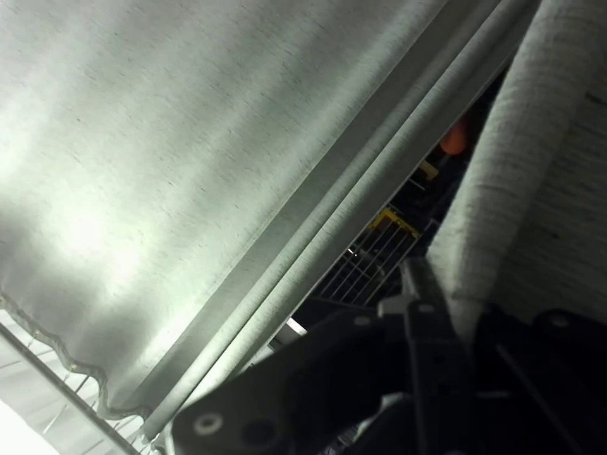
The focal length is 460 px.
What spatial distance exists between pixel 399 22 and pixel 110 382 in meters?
1.183

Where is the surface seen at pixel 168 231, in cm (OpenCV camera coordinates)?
(-35.4, 1.1, 125.8)

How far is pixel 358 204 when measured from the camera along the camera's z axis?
3.776ft

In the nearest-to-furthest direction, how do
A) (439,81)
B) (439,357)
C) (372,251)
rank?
(439,357) → (439,81) → (372,251)

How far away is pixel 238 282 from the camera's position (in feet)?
3.948

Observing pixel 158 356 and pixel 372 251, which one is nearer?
pixel 158 356

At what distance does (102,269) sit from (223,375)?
1.414 ft

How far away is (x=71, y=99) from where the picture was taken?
4.226ft

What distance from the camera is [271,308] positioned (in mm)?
1164

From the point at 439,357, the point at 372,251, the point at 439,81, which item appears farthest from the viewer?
the point at 372,251

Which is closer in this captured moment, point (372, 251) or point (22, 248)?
point (22, 248)

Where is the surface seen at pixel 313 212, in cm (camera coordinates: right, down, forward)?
(2.6, -3.8, 119.1)

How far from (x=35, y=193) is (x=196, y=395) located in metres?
0.692

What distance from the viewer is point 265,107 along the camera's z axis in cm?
123.9

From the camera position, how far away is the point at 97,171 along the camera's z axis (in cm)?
128.4

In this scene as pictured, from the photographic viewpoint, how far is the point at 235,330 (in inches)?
46.40

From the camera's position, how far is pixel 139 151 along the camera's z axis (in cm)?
127.3

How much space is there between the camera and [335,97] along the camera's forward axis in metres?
1.208

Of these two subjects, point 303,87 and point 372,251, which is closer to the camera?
point 303,87

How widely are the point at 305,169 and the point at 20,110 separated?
782mm

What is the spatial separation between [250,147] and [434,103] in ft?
1.598

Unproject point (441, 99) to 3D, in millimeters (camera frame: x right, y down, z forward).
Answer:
(346, -321, 1138)

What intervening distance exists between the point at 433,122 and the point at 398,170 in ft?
0.495
